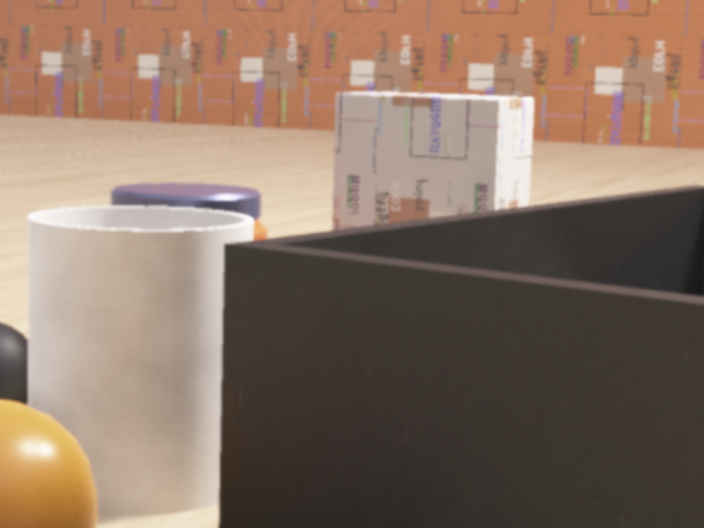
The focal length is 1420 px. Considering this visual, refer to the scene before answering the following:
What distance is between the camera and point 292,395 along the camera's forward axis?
16.94 inches

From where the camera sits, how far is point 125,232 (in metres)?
0.538

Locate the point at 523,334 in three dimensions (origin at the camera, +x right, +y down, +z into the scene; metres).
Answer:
(0.046, 0.019, 0.382)

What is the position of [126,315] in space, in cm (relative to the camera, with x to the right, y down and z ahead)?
(-8.6, 2.0, 54.3)

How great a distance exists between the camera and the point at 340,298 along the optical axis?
0.417m

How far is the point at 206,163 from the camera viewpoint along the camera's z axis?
2.520 metres

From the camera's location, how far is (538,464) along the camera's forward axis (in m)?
0.384

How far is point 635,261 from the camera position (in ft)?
2.193

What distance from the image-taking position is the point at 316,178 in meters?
2.262

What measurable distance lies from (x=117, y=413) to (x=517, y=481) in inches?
8.25

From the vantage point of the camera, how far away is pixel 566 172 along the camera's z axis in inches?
101.68

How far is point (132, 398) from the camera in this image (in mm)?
547

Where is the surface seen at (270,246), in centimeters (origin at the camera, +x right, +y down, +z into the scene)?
(-2.5, -0.5, 43.6)

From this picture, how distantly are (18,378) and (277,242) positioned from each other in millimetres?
265

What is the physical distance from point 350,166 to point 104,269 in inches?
10.52
